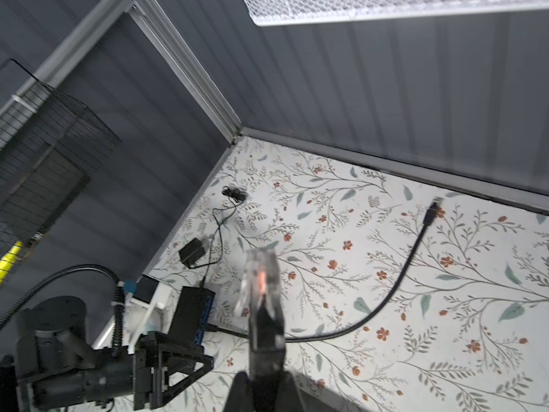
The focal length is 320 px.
Operator: If I'm looking through this camera, how far away is the similar switch at (x=193, y=314)?
(A) 121 cm
(B) 28 cm
(C) 59 cm
(D) 250 cm
Robot: (C) 59 cm
Operator: If I'm looking through this camera, how far away is the point at (x=101, y=237)?
(A) 113 cm
(B) 183 cm
(C) 70 cm
Robot: (C) 70 cm
Operator: If I'm looking through this camera, how far away is the point at (x=452, y=386)?
(A) 39 cm
(B) 19 cm
(C) 27 cm
(D) 56 cm
Robot: (A) 39 cm
